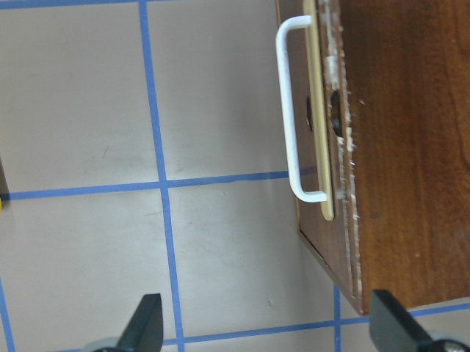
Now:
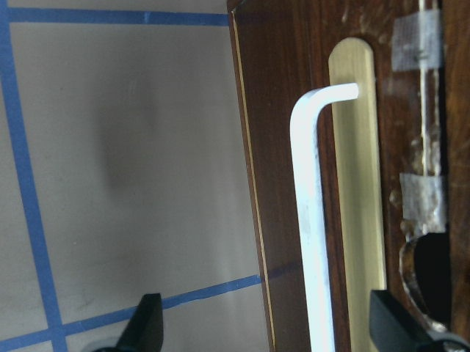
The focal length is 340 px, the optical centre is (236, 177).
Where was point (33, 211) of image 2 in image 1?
[154, 110]
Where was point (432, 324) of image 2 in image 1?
[336, 137]
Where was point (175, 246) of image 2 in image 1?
[233, 142]
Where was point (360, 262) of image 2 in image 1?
[316, 119]
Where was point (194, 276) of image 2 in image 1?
[246, 164]
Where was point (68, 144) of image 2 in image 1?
[174, 72]
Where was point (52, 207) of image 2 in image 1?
[164, 109]
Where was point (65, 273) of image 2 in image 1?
[169, 149]
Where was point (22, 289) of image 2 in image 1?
[146, 155]
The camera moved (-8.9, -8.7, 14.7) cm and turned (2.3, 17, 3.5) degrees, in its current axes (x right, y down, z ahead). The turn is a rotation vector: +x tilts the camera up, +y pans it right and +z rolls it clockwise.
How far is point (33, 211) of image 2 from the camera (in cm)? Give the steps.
Match in image 1: (154, 110)
Lens distortion: small
With the camera's turn undone = (154, 110) rotated by (-2.3, -17, -3.5) degrees = (32, 125)
Parallax in y = 125 - 211 = -86 px
Pixels from centre = 125 - 177 = -52 px
Depth = (focal length · move down - pixels from centre · move ahead) / parallax = (340 · (-8.7) - (-52) · 14.7) / (-86) = (-2958 - (-764.4)) / (-86) = -2193.6 / (-86) = 25.5 cm
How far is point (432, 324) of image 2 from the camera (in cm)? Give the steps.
Match in image 1: (336, 137)
Lens distortion: small
With the camera's turn undone = (336, 137) rotated by (-2.3, -17, -3.5) degrees = (230, 149)
Parallax in x = 230 - 432 = -202 px
Pixels from centre = 230 - 236 = -6 px
Depth = (focal length · move right - pixels from centre · move ahead) / parallax = (340 · (-8.9) - (-6) · 14.7) / (-202) = (-3026 - (-88.2)) / (-202) = -2937.8 / (-202) = 14.5 cm
